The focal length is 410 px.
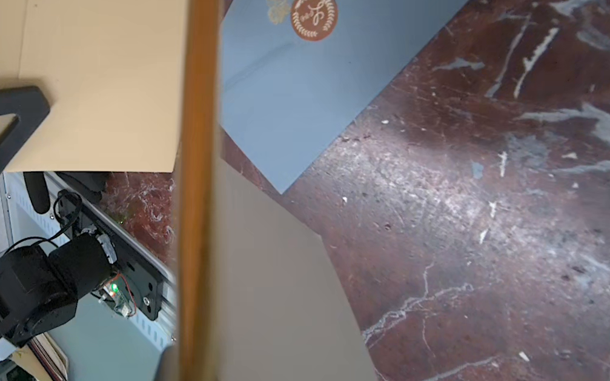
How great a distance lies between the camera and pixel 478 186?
10.06 inches

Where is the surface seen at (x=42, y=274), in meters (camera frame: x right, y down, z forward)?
(-0.276, 0.088, 0.392)

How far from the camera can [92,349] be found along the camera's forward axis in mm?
632

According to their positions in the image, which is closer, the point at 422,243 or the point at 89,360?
the point at 422,243

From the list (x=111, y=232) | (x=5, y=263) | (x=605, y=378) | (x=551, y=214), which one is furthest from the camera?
(x=111, y=232)

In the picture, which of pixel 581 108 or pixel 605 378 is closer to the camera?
pixel 581 108

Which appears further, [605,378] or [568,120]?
[605,378]

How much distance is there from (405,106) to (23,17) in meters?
0.206

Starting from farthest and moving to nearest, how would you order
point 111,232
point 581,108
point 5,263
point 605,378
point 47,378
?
point 47,378 > point 111,232 > point 5,263 > point 605,378 > point 581,108

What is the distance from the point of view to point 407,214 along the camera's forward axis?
28.1 centimetres

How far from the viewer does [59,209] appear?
49.8cm

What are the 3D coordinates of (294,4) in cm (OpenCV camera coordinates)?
(-0.6, -10.8, 25.3)

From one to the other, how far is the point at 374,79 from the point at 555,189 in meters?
0.095

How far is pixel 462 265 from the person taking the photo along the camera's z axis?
27.9 centimetres

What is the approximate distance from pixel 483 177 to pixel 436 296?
80mm

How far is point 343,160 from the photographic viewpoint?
28.5 cm

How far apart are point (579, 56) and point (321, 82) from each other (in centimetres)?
11.8

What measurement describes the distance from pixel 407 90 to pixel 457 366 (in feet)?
0.546

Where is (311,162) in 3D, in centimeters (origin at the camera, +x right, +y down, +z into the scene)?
(0.2, -1.9, 29.7)

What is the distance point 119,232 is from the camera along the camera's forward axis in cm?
46.3

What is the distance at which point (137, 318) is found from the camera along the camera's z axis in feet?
1.668

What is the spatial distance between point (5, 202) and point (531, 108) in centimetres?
75.4

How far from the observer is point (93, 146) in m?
0.202
